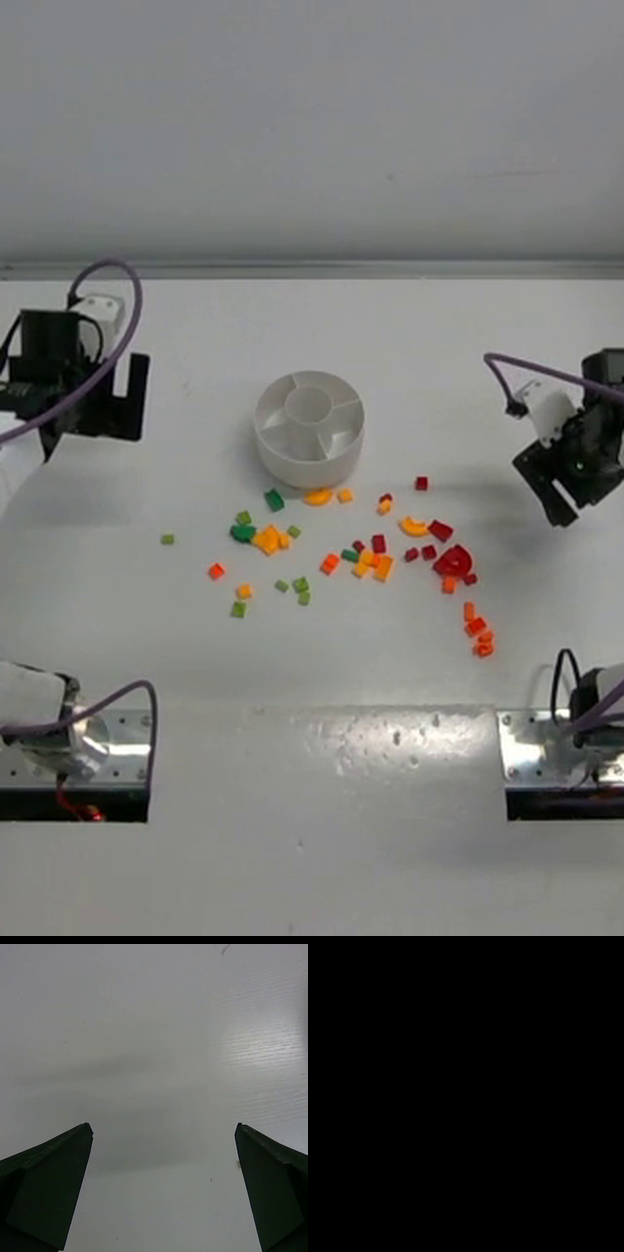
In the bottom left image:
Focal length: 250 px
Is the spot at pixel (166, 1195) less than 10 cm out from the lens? no
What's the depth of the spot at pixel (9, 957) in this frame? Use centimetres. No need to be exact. 30 cm
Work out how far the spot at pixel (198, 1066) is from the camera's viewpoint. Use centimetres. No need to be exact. 28 cm
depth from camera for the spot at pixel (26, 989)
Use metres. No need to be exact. 0.30 m
